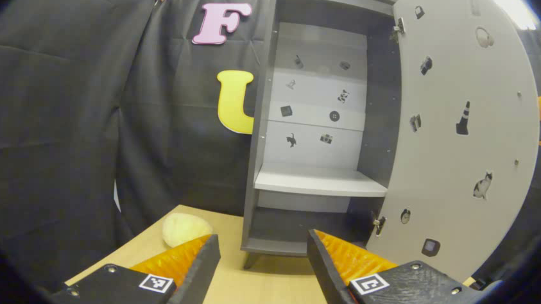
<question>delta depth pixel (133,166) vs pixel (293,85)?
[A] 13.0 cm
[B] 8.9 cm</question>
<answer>A</answer>
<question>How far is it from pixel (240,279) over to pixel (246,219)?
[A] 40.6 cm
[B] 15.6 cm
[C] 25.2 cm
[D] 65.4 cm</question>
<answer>C</answer>
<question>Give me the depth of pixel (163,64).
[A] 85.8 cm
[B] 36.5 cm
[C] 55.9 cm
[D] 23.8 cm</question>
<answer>A</answer>
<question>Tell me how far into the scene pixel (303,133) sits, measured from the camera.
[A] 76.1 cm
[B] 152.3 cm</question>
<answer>A</answer>
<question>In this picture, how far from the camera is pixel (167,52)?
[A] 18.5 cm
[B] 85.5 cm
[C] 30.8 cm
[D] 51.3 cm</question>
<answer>B</answer>
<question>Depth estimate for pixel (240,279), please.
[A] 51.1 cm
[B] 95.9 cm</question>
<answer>A</answer>
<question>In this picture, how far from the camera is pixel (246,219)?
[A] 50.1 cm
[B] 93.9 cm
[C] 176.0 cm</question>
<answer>A</answer>
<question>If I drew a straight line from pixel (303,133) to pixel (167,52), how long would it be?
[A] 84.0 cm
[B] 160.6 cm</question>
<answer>A</answer>
